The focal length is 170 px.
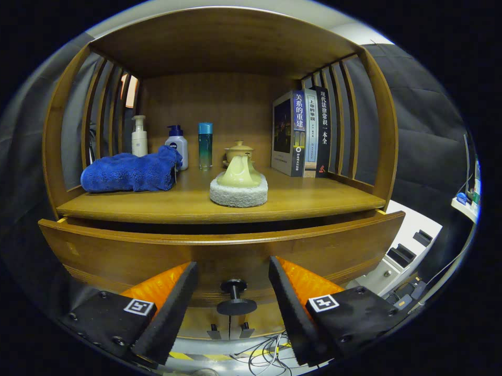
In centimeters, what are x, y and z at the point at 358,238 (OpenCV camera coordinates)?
(12.6, 6.3, 16.1)

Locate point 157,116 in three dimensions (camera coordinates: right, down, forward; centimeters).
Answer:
(-28.2, -26.2, 43.3)

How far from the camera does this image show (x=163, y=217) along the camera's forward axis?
6.58 inches

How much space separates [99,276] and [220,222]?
0.17m

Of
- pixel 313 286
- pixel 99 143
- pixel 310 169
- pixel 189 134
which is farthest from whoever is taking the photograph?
pixel 189 134

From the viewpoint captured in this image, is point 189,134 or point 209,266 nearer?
point 209,266

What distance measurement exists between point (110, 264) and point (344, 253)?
25.3 centimetres

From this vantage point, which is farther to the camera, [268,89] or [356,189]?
[268,89]

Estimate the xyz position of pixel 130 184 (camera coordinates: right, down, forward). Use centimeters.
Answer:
(-18.9, -0.9, 22.2)

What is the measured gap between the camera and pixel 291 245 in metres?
0.14

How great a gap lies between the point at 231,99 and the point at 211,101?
0.206 feet

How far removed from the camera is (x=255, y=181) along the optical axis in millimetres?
216

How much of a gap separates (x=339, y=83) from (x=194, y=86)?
0.42 m

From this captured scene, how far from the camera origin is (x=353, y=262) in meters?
0.17

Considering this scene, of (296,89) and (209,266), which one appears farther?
(296,89)

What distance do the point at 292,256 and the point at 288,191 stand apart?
0.15 metres

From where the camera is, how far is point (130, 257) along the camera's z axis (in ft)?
0.37

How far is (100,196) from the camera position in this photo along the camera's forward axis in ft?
0.66

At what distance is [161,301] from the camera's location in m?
0.07

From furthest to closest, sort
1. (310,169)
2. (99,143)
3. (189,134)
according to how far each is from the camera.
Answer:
(189,134) > (310,169) > (99,143)

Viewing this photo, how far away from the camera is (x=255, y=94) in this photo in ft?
1.57

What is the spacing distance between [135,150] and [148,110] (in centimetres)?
17.3

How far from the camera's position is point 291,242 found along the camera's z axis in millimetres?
139
